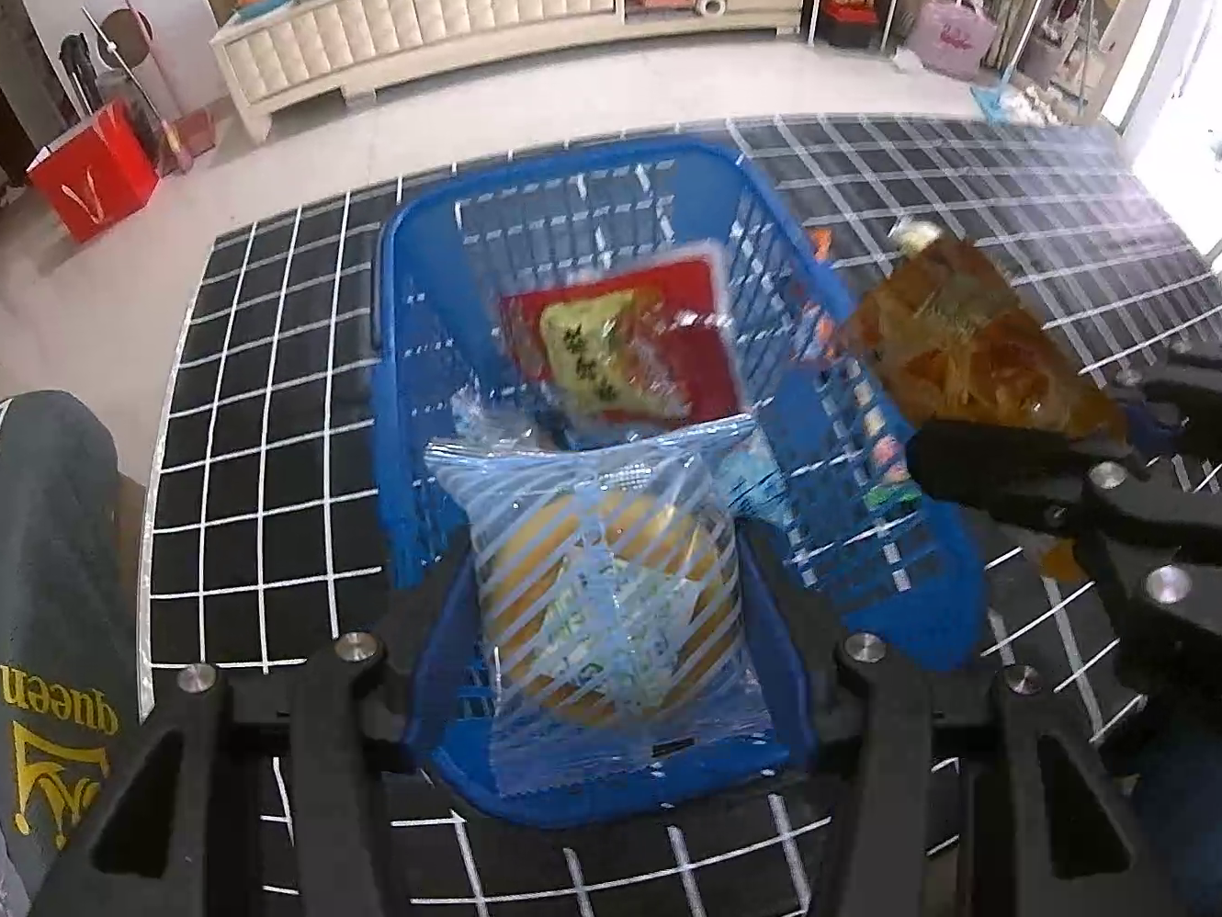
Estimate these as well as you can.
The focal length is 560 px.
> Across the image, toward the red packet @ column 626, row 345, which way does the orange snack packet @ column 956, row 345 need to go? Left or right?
Left.
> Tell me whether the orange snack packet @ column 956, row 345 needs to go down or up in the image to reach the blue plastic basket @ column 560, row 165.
Up.
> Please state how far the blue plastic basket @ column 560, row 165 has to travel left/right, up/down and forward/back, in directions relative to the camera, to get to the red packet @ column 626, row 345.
Right: 29 millimetres, down: 84 millimetres and back: 8 millimetres.
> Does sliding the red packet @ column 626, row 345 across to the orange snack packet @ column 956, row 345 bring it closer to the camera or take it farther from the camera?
Closer.
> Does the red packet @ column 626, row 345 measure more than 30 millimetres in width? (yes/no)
Yes.
